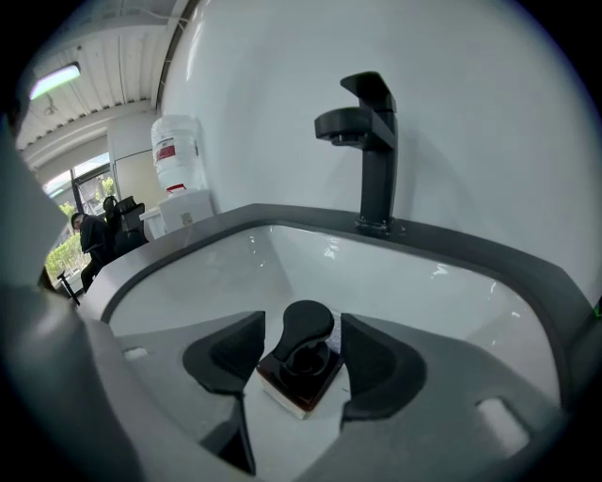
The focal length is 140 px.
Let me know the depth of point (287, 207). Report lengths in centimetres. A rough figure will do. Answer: 35 cm
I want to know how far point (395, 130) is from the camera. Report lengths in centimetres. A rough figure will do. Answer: 13 cm
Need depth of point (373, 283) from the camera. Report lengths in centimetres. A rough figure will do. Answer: 17 cm
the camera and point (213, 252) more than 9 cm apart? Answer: Yes
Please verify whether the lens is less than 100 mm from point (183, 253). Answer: No
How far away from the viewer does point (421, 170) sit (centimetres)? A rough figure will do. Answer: 17 cm
